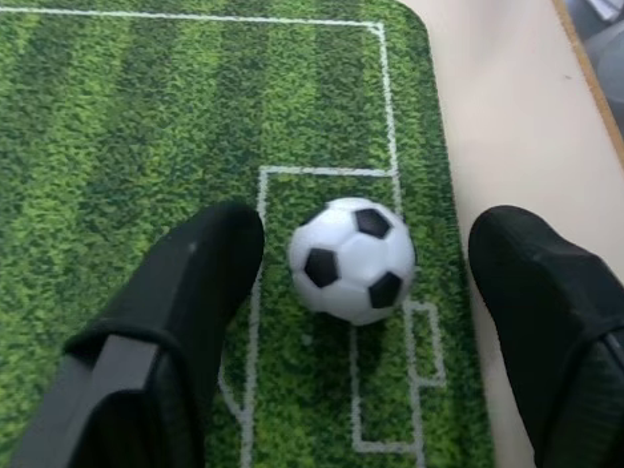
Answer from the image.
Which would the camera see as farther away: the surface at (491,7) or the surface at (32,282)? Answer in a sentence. The surface at (491,7) is the farther one.
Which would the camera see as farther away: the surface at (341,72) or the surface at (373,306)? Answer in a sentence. The surface at (341,72) is the farther one.
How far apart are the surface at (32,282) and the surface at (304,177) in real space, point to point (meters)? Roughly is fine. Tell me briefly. ~0.06 metres
